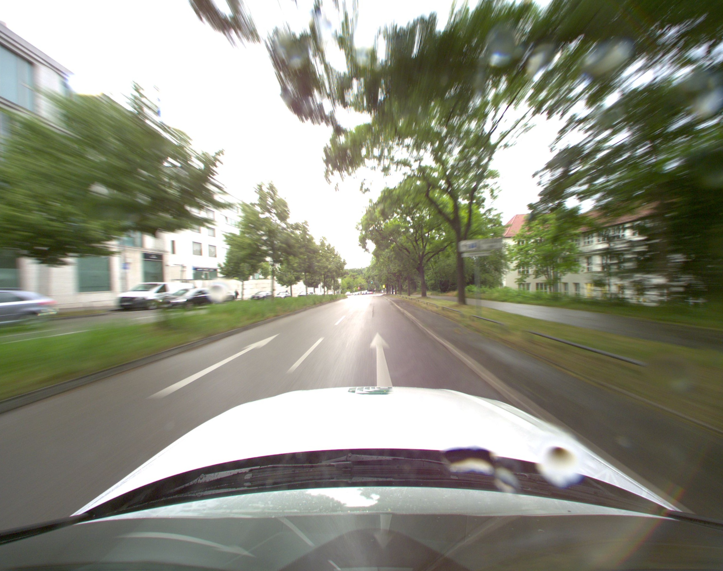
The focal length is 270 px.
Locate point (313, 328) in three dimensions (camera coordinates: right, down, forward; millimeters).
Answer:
(-1952, 1615, 9943)

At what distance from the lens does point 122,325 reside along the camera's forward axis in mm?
7052

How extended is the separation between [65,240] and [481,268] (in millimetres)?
32785

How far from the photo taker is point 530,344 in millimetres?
5784

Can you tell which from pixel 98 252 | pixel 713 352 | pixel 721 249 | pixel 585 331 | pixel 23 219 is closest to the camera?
pixel 713 352

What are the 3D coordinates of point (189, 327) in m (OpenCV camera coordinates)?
(-5.23, 1.27, 7.98)

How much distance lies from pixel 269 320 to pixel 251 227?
19.1ft

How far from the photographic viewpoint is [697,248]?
9.32 metres

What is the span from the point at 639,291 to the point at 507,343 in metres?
11.3

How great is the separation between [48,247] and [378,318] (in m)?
15.7

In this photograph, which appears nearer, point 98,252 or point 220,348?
point 220,348

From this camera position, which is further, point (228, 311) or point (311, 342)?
point (228, 311)

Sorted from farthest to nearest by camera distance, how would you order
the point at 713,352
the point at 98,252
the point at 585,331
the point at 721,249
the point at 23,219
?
the point at 98,252, the point at 23,219, the point at 721,249, the point at 585,331, the point at 713,352

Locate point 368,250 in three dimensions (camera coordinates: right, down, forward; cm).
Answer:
(14, -291, 2408)

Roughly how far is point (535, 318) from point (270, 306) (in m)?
12.2

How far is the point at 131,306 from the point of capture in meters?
16.9

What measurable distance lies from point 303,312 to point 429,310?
24.8ft

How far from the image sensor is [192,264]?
39799 millimetres

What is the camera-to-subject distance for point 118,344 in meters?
5.47

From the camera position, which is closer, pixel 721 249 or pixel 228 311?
pixel 721 249

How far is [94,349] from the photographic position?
17.6ft

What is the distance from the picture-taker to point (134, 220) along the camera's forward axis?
7018mm

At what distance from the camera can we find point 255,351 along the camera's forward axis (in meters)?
6.65
